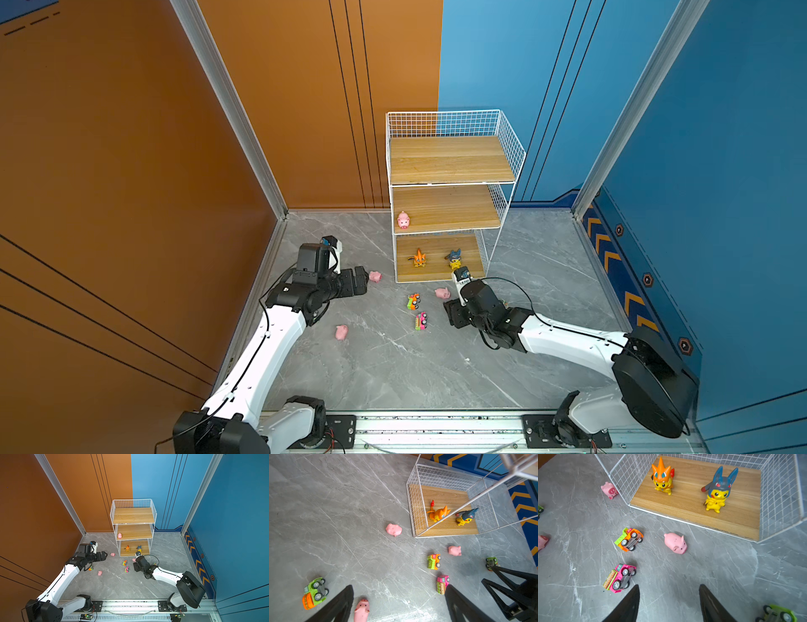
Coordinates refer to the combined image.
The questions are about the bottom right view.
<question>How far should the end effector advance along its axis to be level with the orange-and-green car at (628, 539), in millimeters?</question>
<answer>100 millimeters</answer>
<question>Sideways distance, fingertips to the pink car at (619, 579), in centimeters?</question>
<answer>Left by 8.2 centimeters</answer>
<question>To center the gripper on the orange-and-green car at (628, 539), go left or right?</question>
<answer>Left</answer>
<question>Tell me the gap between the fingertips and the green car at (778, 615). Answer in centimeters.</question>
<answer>16.6 centimeters</answer>
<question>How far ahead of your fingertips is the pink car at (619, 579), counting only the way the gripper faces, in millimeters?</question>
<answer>51 millimeters</answer>
